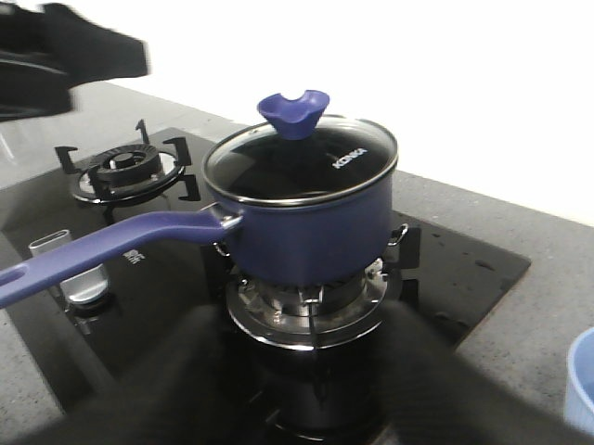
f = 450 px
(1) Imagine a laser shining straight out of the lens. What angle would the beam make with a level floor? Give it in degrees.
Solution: around 33 degrees
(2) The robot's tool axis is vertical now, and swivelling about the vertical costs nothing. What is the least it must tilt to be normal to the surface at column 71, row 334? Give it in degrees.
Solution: around 0 degrees
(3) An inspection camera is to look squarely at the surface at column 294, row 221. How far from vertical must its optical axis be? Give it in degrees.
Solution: around 84 degrees
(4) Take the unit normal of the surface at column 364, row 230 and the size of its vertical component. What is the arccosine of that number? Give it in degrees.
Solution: around 87 degrees
